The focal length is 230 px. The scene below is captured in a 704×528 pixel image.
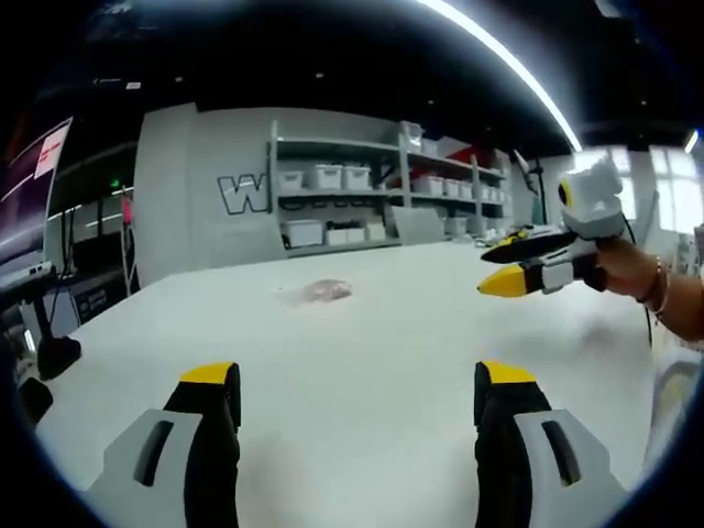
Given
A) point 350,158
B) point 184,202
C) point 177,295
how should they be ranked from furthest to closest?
point 350,158
point 184,202
point 177,295

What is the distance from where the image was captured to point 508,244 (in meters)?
0.240

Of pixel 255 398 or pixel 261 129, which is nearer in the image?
pixel 255 398

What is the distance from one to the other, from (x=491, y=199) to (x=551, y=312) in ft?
12.180

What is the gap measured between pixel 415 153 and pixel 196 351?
299.0 cm

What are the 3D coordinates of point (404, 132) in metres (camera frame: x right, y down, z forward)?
(0.626, -1.700, 2.626)

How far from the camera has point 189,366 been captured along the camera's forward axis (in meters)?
0.179

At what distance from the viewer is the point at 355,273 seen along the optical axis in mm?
627

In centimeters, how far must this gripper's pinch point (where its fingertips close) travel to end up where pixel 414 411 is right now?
6.6

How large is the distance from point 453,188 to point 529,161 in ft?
9.483

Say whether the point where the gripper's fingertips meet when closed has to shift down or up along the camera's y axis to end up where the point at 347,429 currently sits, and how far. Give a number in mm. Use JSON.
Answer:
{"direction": "down", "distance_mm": 55}

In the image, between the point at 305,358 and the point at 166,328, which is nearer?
the point at 305,358

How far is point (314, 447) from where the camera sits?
0.346ft

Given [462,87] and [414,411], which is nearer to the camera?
[414,411]

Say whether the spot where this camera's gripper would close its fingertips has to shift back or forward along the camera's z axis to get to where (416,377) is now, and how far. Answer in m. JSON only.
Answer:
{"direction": "forward", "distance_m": 0.047}

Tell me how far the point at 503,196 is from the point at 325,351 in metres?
4.295

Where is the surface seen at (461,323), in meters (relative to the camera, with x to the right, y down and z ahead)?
(0.131, 0.074, 0.262)

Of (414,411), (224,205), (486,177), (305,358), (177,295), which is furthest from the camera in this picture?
(486,177)

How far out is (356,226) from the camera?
2.967 meters

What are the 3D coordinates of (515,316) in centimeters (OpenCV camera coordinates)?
(21.4, 7.0, 25.4)

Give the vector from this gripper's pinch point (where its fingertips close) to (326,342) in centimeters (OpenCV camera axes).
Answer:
(-3.0, 3.7, 12.4)

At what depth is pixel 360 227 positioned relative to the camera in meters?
2.890

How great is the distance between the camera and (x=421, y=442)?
0.338ft

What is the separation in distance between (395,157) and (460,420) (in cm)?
313.9

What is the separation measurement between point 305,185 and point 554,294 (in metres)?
2.431

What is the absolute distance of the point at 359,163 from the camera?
2.920 metres

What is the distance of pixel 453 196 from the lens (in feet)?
9.578
